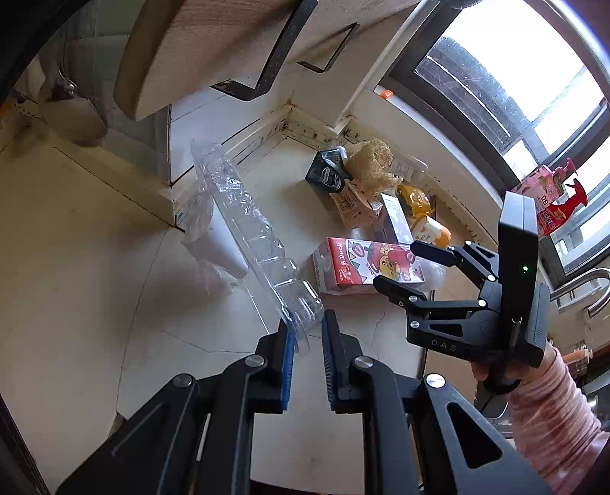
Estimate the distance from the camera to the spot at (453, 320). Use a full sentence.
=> From where the picture was taken, the spot at (453, 320) is about 5.8 in away.
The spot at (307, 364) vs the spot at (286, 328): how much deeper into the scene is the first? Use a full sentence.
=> Compared with the spot at (286, 328), the spot at (307, 364) is farther from the lens by 3.8 in.
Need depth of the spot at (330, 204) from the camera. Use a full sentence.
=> In camera coordinates, the spot at (330, 204) has a depth of 12.1 in.
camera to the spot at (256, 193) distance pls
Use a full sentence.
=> The camera is separated from the spot at (256, 193) by 10.4 in.
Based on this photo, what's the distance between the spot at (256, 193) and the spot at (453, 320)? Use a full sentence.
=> The distance of the spot at (256, 193) from the spot at (453, 320) is about 9.4 in.
